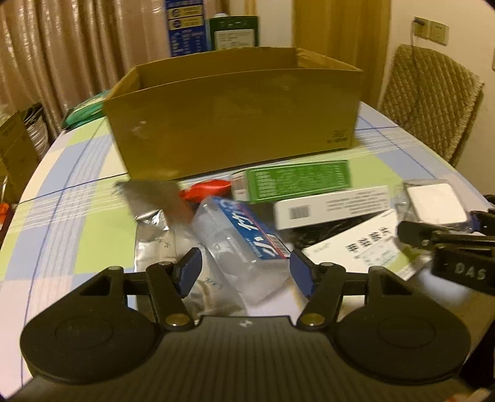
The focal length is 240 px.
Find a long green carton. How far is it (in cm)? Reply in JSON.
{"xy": [297, 179], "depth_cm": 19.4}
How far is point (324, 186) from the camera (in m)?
0.20
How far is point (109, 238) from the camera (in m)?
0.21
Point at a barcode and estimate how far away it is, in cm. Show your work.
Location: (299, 212)
Opposite edges: (289, 214), (309, 210)
Apparent size = sqrt((309 - 289)**2 + (214 - 210)**2) = 20 px
Actual size ~ 1.7 cm
Depth = focal length * actual size / apparent size = 240 * 1.7 / 20 = 20.4 cm
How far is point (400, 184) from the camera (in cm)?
28.0
